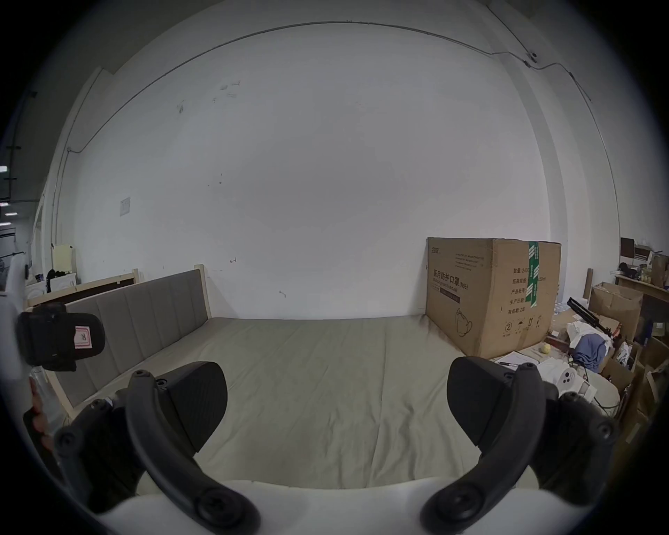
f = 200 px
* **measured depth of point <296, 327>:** 1088 mm
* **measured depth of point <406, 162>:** 1072 mm
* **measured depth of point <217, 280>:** 1216 mm
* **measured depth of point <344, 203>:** 1129 mm
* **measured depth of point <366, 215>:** 1134 mm
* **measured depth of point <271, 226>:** 1161 mm
